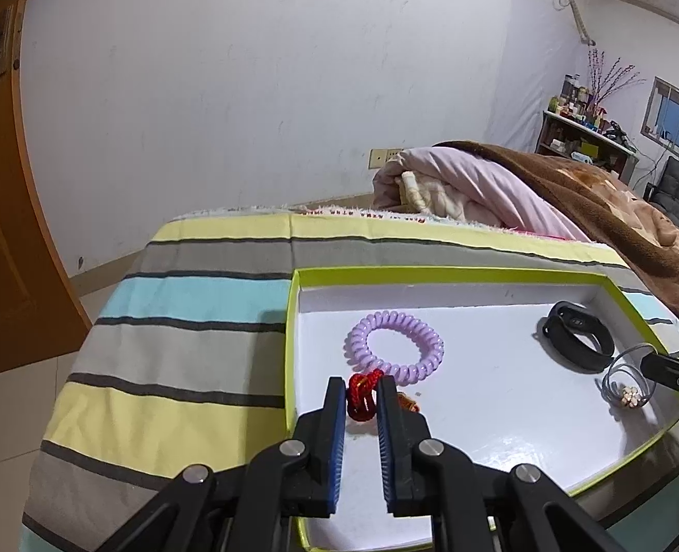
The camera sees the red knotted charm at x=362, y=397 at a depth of 0.12 meters.
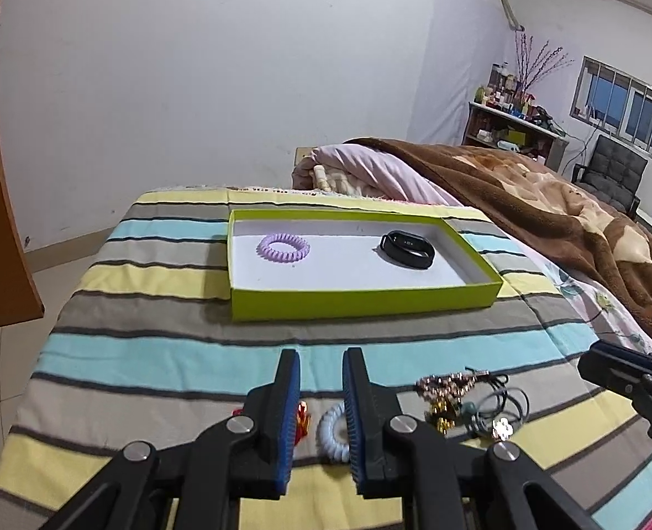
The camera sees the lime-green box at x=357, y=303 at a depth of 0.29 meters.
